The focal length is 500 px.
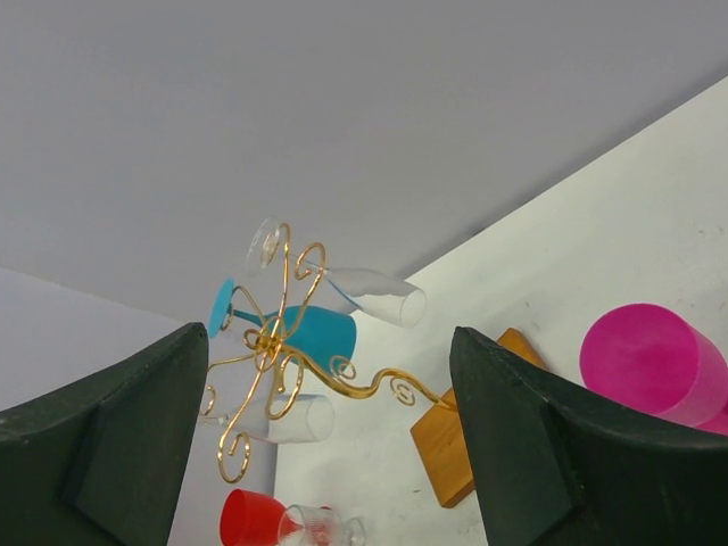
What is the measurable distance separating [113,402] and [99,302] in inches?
37.77

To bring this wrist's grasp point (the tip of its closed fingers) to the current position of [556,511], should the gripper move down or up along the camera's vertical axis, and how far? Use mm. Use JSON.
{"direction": "down", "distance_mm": 20}

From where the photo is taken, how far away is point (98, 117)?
60.1 cm

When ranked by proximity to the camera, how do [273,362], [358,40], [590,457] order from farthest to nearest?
1. [358,40]
2. [273,362]
3. [590,457]

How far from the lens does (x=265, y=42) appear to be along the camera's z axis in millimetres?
531

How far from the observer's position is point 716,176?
532 millimetres

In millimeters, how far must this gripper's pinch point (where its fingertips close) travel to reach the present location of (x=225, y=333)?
435

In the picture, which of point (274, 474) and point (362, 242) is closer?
point (362, 242)

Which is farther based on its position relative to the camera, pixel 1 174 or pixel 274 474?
pixel 274 474

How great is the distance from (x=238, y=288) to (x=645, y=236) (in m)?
0.464

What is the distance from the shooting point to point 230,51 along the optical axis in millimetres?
537

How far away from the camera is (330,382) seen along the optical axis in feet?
1.637

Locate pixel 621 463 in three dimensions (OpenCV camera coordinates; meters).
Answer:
(0.032, 0.024, 0.063)

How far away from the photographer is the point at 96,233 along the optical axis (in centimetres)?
78.1

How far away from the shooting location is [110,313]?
92.8 centimetres

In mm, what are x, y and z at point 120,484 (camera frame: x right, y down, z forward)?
(-44, 38, 86)

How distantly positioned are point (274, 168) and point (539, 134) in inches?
13.89

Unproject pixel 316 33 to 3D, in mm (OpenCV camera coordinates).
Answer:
(-51, -257, 525)

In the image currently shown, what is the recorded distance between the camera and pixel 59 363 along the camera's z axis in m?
0.827

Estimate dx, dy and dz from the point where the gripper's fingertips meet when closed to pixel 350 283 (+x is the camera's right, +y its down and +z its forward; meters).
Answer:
(-0.005, -0.006, 0.422)

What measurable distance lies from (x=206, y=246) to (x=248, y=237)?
3.07 inches

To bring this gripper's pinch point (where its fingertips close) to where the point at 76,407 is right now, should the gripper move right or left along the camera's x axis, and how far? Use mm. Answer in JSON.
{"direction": "left", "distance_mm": 37}

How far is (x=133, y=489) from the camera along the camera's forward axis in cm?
9.1

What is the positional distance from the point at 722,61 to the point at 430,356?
51.0 centimetres

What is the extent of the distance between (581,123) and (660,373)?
1.211 feet

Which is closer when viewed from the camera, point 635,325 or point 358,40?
point 635,325

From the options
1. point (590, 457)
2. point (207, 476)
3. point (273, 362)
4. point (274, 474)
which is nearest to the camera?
point (590, 457)
